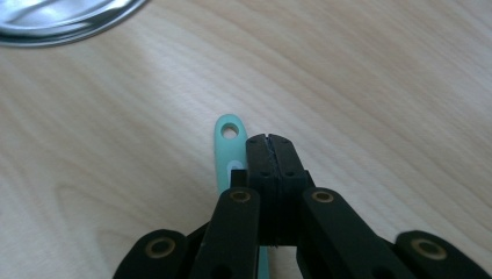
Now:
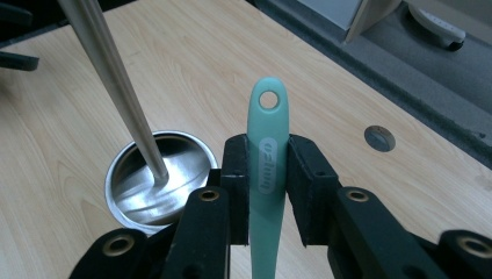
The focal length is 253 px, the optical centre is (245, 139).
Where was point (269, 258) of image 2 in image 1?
moved
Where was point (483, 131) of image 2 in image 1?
out of view
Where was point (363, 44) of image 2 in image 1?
out of view
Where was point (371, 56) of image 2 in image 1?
out of view
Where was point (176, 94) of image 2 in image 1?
out of view
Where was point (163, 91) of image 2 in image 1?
out of view
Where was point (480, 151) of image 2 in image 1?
out of view
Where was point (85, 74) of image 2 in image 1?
out of view
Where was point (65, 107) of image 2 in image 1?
out of view
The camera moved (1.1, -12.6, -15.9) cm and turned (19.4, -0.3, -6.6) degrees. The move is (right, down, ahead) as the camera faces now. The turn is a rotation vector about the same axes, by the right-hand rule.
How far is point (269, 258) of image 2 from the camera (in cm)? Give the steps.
In image 1: it moved, so can't triangulate
Depth ≈ 13.1 cm
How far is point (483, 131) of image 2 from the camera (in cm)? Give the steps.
In image 1: out of view, so can't triangulate
Depth ≈ 119.7 cm
